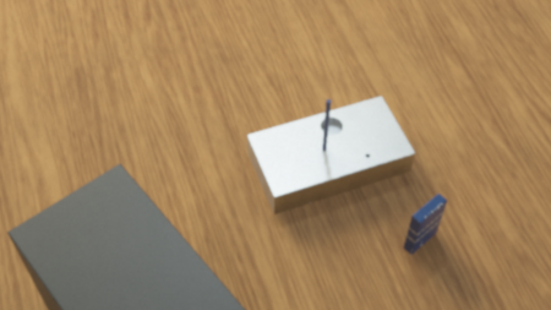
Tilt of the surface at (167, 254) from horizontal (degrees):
0
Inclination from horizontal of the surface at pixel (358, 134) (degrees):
0
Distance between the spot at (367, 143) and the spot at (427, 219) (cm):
9.5
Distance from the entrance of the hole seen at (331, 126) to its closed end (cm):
0.8
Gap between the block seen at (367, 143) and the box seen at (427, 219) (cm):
5.5
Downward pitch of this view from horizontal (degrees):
54
